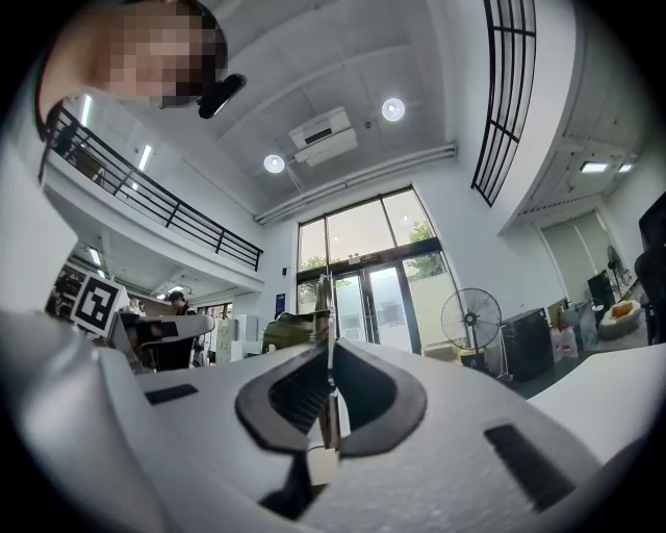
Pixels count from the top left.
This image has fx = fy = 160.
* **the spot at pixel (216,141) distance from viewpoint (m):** 3.34
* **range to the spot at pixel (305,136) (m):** 3.14
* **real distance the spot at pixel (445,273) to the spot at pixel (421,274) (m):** 0.50
